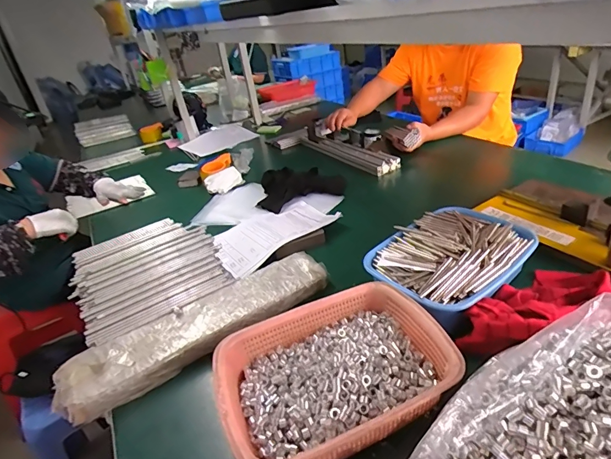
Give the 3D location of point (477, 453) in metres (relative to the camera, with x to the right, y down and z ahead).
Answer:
(0.170, 0.221, 0.380)

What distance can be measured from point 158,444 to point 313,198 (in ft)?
2.232

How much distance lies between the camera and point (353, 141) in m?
1.292

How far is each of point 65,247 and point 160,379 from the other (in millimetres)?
772

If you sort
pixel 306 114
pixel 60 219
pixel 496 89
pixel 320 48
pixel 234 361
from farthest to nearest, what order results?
pixel 320 48 > pixel 306 114 > pixel 496 89 > pixel 60 219 > pixel 234 361

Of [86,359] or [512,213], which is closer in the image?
[86,359]

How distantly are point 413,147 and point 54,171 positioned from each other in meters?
1.121

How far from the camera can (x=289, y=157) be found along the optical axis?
1.437 meters

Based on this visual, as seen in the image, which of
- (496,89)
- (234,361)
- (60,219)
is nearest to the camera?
(234,361)

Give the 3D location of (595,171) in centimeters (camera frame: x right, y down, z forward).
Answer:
(74.7, -14.9, 95.2)

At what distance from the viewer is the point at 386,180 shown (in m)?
1.155

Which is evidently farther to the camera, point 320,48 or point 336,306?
point 320,48

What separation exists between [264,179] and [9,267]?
659 mm

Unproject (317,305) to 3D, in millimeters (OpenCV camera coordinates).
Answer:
(19, 118, 601)

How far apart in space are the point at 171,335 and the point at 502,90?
1.336 metres

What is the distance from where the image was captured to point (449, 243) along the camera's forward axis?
655 mm

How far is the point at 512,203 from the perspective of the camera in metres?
0.854

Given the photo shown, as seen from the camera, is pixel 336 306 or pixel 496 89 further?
pixel 496 89

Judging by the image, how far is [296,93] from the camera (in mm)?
2005

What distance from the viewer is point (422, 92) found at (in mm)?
1471

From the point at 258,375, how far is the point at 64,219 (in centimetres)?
73.9

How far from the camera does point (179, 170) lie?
1.433 meters

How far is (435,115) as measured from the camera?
1.504m
